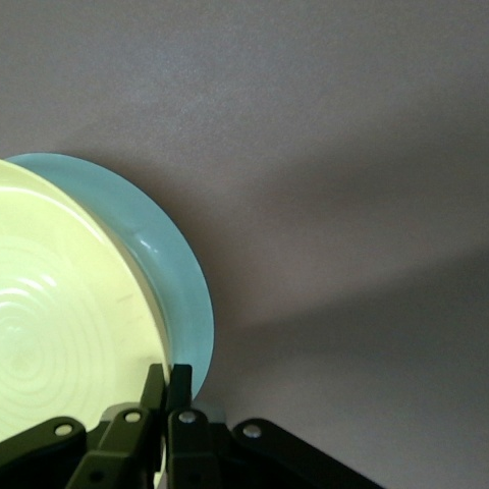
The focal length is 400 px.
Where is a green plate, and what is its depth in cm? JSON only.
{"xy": [171, 256], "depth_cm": 18.3}
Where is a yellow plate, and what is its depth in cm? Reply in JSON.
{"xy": [4, 317], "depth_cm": 18.3}
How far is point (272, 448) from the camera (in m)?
0.102
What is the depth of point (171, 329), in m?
0.172
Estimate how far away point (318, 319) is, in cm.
18.8
